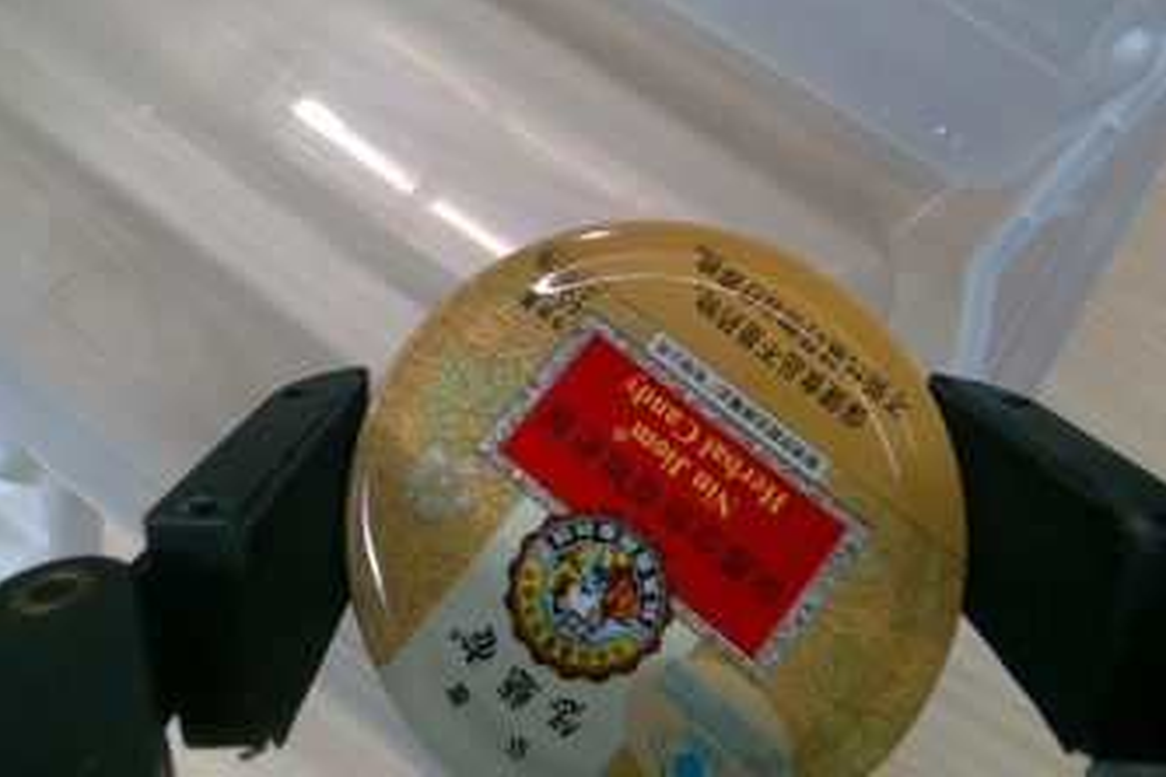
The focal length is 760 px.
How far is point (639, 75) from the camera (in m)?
0.26
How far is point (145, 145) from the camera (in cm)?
24.5
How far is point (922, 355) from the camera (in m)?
0.24
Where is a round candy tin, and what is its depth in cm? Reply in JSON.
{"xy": [656, 502], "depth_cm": 7.9}
